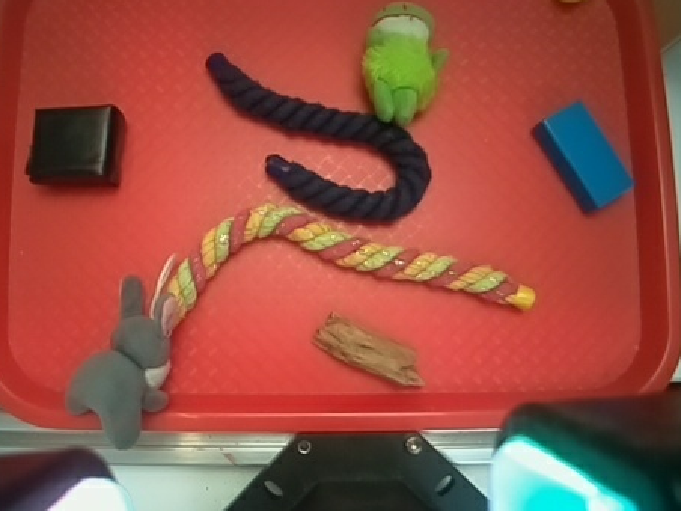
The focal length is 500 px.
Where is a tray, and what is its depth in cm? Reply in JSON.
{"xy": [130, 26], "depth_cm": 28.7}
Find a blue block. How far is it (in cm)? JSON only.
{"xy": [580, 156], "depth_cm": 28.0}
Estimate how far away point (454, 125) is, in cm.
29.0
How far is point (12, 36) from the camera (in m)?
0.28
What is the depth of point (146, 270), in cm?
28.0
